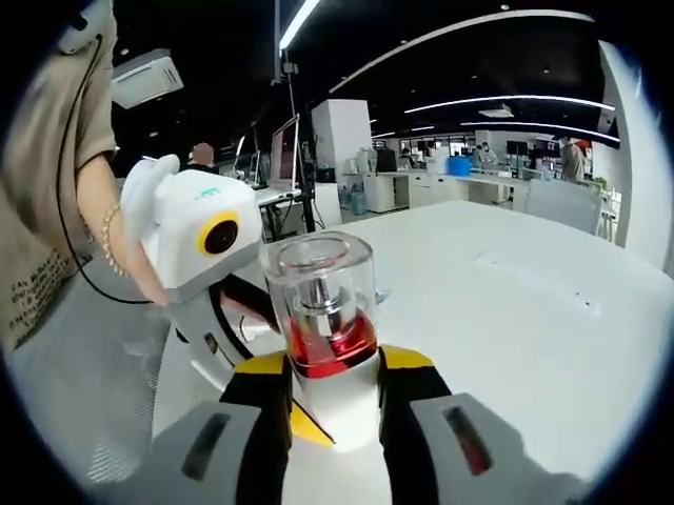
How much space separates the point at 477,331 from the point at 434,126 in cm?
579.0

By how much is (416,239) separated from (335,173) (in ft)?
12.924

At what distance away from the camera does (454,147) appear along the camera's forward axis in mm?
4451

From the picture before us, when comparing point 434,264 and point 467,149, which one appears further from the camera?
point 467,149

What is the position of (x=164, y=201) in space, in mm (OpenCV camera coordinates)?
(-90, -26, 89)

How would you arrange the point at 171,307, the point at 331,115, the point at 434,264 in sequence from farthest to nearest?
the point at 331,115 > the point at 434,264 > the point at 171,307

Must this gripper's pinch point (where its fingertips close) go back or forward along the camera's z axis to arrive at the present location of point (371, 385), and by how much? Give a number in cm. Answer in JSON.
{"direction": "back", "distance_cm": 4.0}

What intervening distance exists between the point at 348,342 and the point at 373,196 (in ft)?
12.394

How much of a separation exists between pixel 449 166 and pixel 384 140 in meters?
3.219

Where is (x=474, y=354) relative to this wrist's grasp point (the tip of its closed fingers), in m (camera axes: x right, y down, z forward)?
(0.142, 0.058, 0.062)

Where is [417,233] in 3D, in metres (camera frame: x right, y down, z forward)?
(0.225, -0.051, 0.577)

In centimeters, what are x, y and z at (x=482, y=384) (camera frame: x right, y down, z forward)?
(14.4, 13.0, 15.1)

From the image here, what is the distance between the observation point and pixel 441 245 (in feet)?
1.562

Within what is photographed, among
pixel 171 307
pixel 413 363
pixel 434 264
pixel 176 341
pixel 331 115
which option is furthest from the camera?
pixel 331 115

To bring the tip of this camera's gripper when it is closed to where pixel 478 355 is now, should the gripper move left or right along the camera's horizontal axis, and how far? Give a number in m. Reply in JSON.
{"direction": "right", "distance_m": 0.146}

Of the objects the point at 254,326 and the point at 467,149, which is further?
the point at 467,149

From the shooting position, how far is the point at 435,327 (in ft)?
0.803

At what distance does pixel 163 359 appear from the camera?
21.6cm

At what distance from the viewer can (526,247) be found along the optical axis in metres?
0.395

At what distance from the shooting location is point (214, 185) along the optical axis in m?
0.100

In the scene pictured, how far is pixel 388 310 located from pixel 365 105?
5154 millimetres

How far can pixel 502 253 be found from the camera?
1.286ft

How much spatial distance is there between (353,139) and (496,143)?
333.0cm

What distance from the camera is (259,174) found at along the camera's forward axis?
1452 millimetres

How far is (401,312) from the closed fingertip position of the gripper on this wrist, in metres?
0.177

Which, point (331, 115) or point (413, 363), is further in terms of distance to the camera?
point (331, 115)

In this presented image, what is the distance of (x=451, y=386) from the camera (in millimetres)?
162
